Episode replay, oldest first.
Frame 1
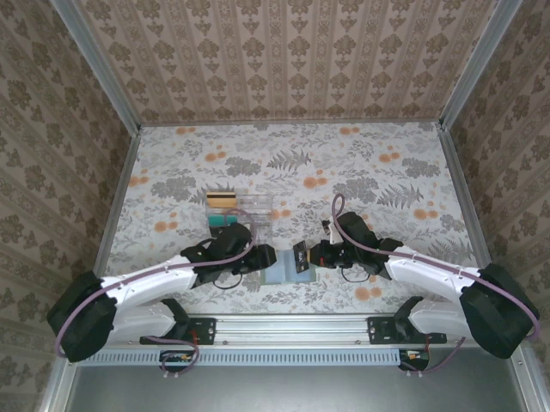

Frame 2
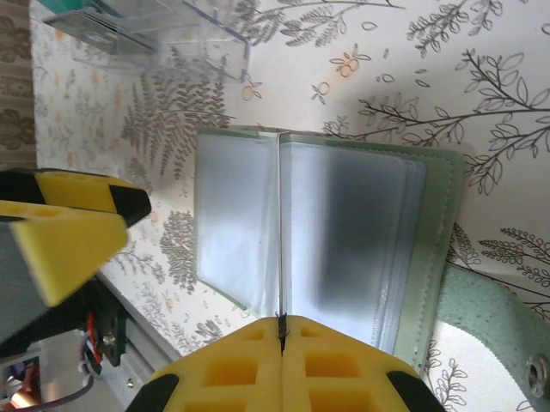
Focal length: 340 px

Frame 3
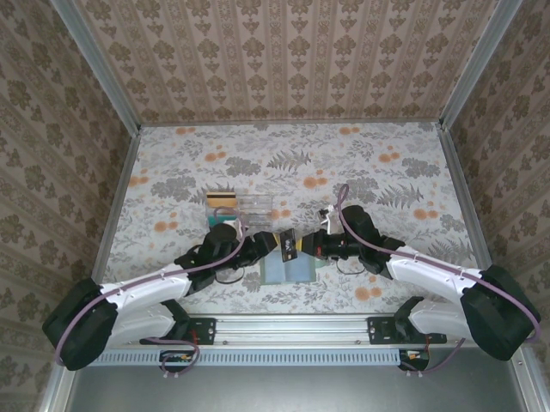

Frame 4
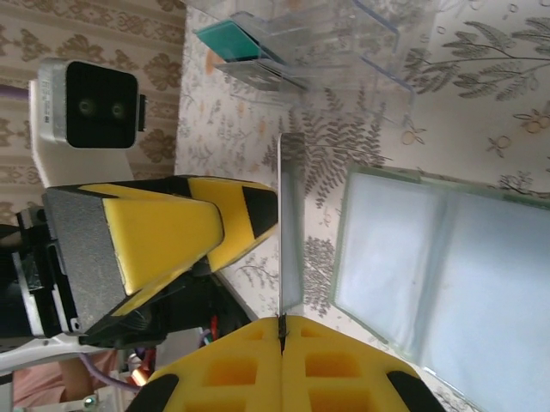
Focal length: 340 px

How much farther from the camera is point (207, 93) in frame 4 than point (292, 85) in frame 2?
0.319 m
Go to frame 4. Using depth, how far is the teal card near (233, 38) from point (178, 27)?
0.448 m
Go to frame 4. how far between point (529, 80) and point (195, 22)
0.511 m
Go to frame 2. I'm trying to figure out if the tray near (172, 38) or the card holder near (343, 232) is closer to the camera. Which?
the card holder
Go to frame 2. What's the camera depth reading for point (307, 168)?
0.157 m
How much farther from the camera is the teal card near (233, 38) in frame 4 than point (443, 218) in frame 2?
0.139 m
